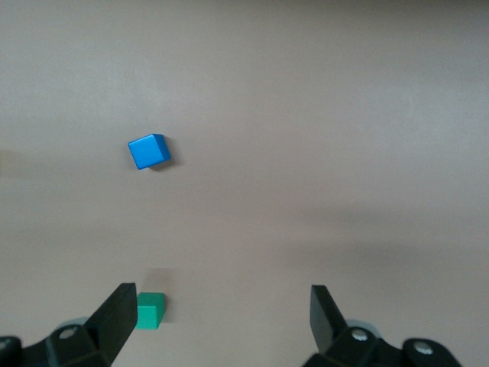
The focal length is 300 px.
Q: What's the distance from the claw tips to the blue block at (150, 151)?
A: 0.393 m
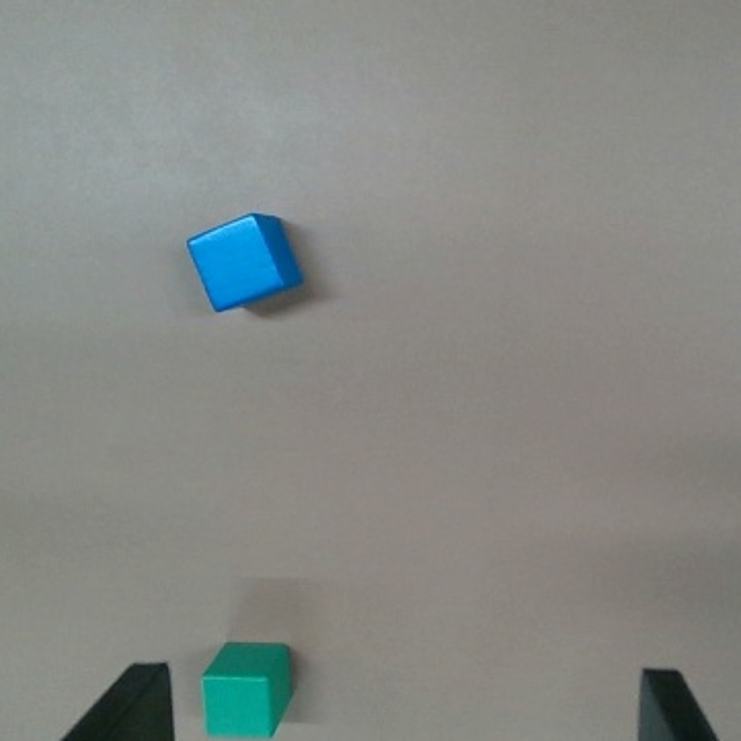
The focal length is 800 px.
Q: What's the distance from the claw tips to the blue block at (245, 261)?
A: 0.392 m
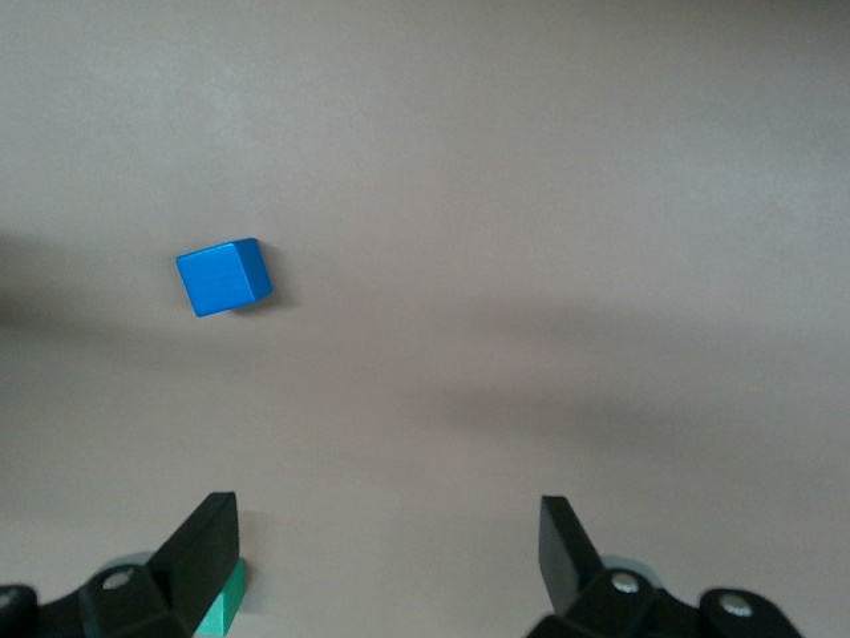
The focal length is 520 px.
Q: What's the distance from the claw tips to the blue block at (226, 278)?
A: 0.288 m
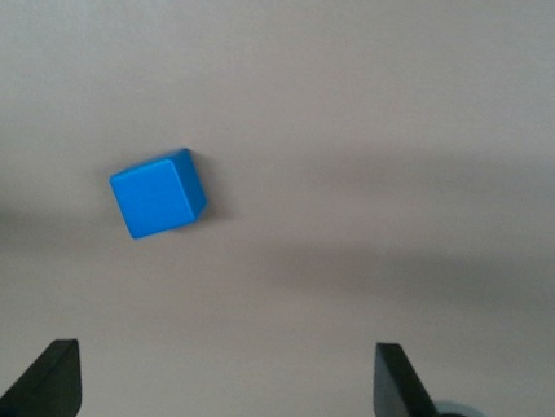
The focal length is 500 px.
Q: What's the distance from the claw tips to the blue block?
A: 0.205 m
